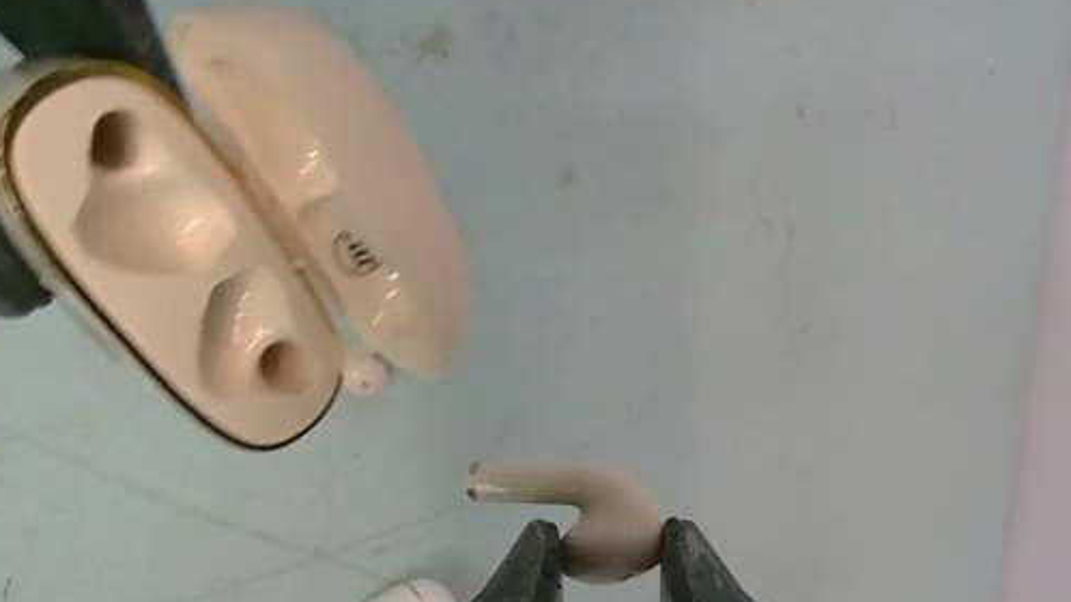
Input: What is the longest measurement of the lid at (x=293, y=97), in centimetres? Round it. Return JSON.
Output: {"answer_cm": 5}
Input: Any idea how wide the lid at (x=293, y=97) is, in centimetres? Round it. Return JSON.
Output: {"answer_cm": 2}
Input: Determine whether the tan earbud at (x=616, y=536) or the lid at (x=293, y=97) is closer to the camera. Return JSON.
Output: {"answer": "lid"}
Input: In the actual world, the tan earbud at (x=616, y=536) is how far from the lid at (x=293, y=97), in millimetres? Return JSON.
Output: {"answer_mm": 73}
